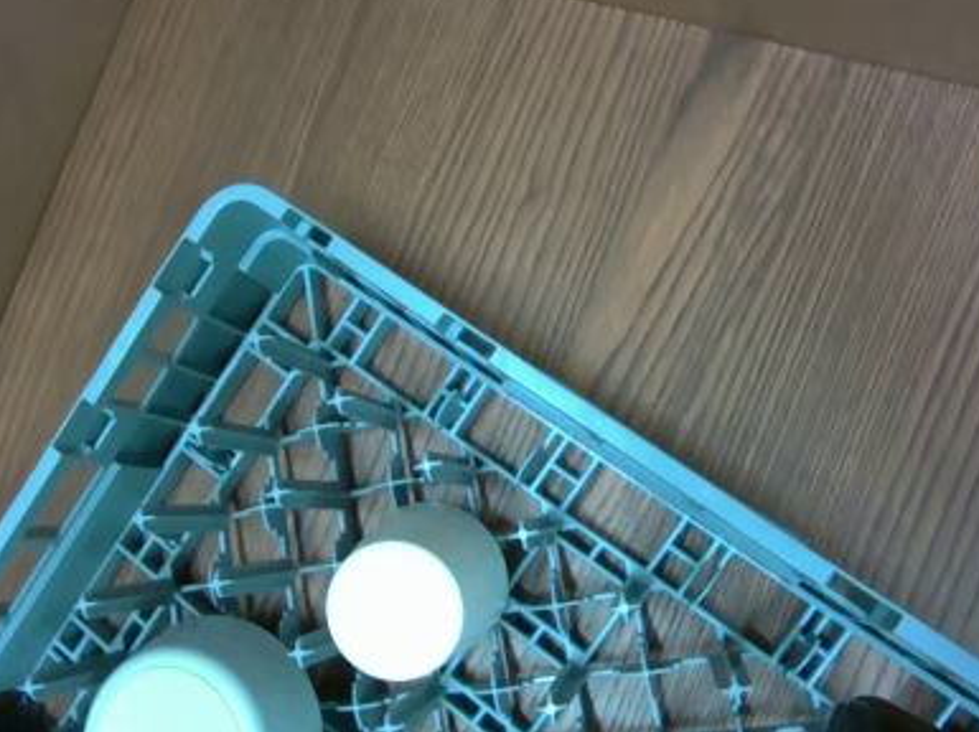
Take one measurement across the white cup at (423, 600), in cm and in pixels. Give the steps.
True span ≈ 5.9 cm
Opposite edges: (364, 541), (469, 645)
Span in pixels = √((469 - 364)² + (645 - 541)²) = 148 px
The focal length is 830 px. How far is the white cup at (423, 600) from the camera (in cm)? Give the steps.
Distance from the camera = focal length × true span / span in pixels = 830 × 5.9 / 148 = 33.1 cm
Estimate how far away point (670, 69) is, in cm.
45.4
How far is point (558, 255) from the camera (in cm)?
46.0
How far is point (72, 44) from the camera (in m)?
0.527
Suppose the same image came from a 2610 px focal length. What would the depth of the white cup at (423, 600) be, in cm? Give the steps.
Distance from the camera = focal length × true span / span in pixels = 2610 × 5.9 / 148 = 104.0 cm
